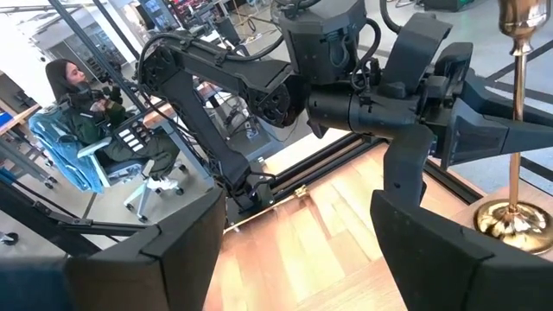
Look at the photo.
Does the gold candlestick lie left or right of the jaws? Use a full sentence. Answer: With the gripper as reference, the gold candlestick sits to the right.
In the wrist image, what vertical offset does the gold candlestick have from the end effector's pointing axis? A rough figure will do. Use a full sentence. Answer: The up/down move of the end effector in its own frame that lines it up with the gold candlestick is 4 inches down.
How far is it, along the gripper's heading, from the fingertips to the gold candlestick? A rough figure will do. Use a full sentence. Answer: For the fingertips to be even with the gold candlestick, the arm must advance 5 inches.
